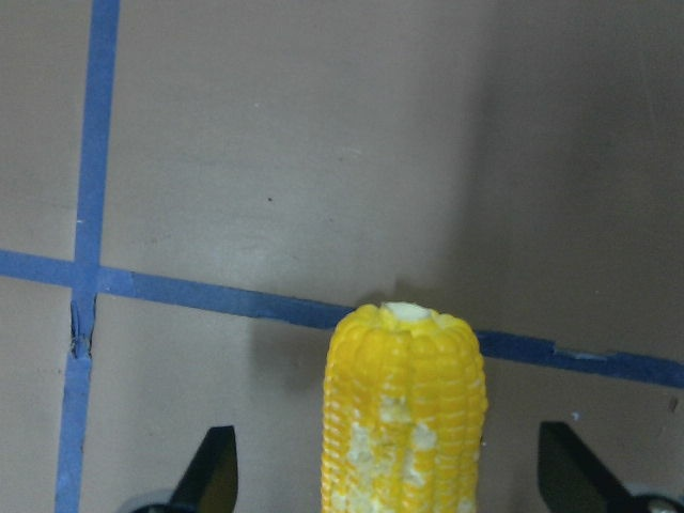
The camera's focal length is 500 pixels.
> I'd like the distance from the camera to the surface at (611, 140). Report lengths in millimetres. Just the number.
170
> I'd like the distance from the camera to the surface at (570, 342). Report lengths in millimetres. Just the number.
180
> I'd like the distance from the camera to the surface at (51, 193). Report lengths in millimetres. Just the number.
182
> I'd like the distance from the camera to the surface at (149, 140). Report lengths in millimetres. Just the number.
178
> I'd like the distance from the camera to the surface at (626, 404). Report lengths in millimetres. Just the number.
181
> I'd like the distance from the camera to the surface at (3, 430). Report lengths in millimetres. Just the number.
195
